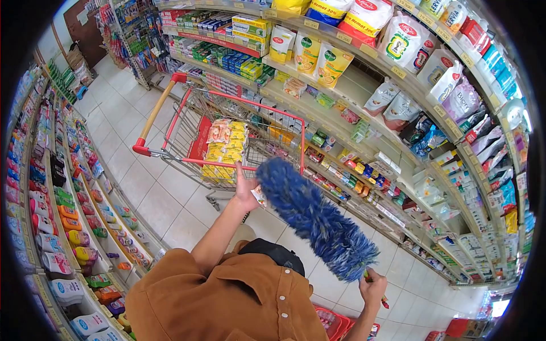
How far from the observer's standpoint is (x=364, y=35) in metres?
0.371

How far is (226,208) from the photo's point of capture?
0.429 meters

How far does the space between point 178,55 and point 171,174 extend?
0.923 m

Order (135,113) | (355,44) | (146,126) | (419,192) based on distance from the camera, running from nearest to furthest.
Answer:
(355,44), (146,126), (419,192), (135,113)

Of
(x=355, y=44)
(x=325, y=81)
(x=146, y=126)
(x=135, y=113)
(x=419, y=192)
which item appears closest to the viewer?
(x=355, y=44)

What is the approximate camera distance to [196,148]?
0.748 m

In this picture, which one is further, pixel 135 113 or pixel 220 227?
pixel 135 113

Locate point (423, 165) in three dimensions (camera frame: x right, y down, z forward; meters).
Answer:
(0.668, -0.032, 0.561)

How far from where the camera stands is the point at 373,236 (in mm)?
1337

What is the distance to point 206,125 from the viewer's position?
81.1 centimetres

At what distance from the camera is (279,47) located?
1.909ft

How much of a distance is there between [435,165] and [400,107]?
30.0cm

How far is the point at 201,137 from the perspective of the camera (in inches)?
30.83

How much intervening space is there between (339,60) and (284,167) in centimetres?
45.2

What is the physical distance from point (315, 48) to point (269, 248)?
713 millimetres

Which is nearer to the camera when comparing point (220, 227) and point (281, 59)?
point (220, 227)

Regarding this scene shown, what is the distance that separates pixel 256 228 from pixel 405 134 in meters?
1.106

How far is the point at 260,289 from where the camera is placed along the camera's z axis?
0.283 m

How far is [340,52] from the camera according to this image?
0.476 m

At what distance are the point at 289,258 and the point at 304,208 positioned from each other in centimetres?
16.4

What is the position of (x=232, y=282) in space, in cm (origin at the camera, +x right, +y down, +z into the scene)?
(-7.5, 20.2, 27.1)

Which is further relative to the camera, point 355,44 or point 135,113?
point 135,113

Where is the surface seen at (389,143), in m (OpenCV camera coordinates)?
(0.652, -0.163, 0.811)
